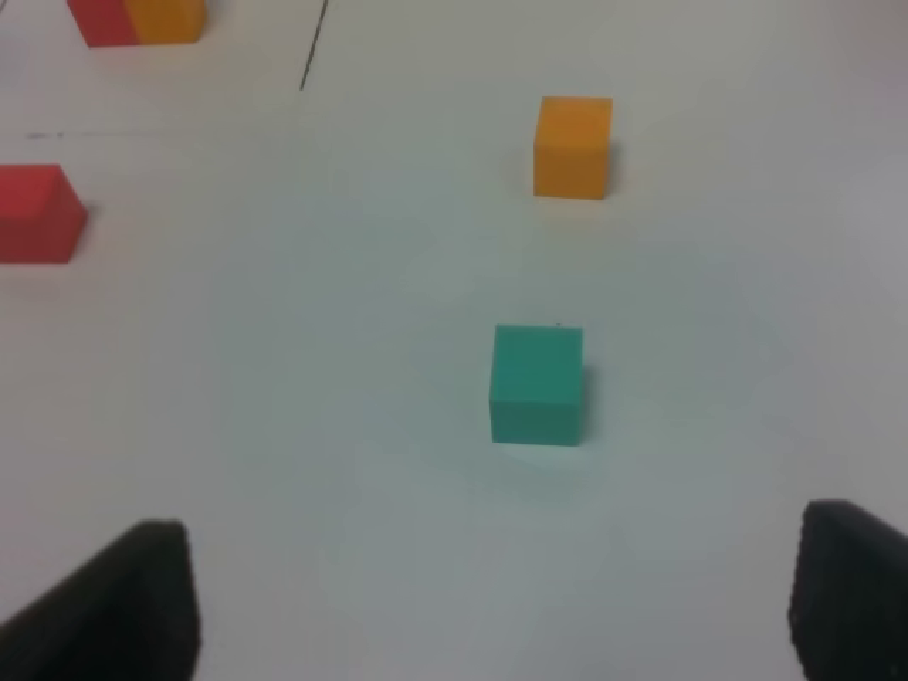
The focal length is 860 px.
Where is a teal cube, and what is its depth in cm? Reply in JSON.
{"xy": [536, 383], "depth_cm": 38.7}
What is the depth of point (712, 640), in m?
0.35
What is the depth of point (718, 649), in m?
0.35
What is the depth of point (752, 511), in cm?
38.6
